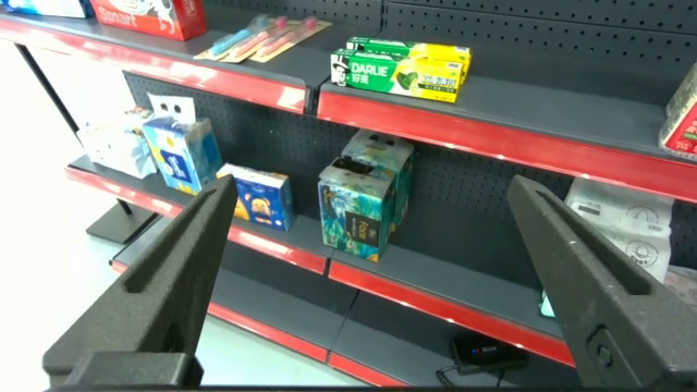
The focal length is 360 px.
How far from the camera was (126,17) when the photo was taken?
26.21 inches

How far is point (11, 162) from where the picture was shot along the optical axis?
1712 mm

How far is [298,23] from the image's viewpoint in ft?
2.312

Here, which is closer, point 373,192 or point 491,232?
point 373,192

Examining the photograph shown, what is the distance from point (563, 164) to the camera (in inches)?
17.10

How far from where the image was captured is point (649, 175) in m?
0.407

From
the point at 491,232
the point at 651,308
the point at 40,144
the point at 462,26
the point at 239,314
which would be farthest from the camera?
the point at 40,144

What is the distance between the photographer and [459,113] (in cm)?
45.9

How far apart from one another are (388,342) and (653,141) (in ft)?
2.614

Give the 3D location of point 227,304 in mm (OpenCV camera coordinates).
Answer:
(-370, 303, 1056)

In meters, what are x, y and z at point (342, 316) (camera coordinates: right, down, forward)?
(-0.026, 0.339, 1.060)

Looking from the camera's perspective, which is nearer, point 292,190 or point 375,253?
point 375,253

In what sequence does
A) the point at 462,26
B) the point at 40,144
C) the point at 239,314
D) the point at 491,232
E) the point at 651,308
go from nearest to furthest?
the point at 651,308 → the point at 462,26 → the point at 491,232 → the point at 239,314 → the point at 40,144

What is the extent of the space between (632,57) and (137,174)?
1.095m

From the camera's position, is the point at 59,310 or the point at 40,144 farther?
the point at 40,144

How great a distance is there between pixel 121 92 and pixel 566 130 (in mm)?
1717

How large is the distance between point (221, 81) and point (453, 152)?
0.523 meters

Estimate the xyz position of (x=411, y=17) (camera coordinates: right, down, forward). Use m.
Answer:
(0.113, -0.351, 0.675)

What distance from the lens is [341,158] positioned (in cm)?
72.9

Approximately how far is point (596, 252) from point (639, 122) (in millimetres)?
487

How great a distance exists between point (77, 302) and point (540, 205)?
149.3 centimetres

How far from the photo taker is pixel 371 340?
101.2cm

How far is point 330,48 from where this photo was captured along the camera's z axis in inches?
24.60
